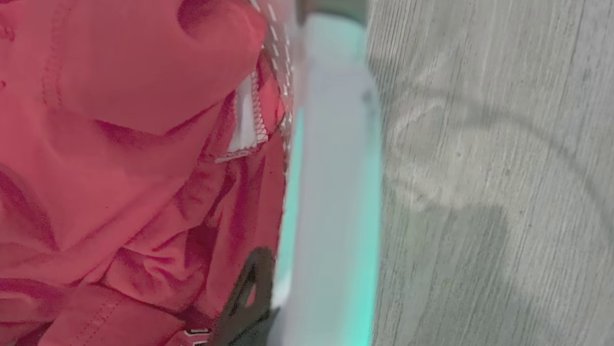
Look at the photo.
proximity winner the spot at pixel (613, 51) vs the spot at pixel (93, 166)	The spot at pixel (93, 166)
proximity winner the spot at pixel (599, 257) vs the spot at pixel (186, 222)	The spot at pixel (186, 222)
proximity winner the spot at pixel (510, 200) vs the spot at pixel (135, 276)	The spot at pixel (135, 276)
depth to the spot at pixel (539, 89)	0.223 m
